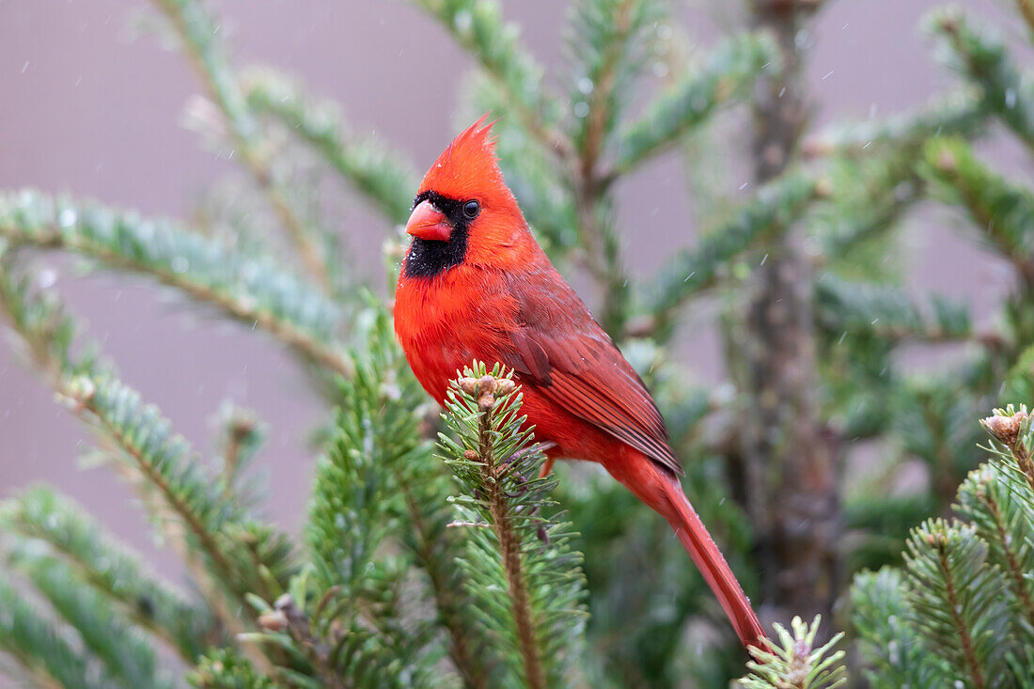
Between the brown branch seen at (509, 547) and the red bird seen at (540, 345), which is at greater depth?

The farther one is the red bird.

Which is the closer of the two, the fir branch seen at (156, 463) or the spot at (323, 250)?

That's the fir branch seen at (156, 463).

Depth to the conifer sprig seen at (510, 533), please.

44.5 cm or so.

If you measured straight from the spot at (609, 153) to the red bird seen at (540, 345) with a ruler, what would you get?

It comes to 11.9 cm.

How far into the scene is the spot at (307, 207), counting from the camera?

About 70.2 cm.

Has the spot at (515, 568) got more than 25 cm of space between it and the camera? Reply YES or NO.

YES.

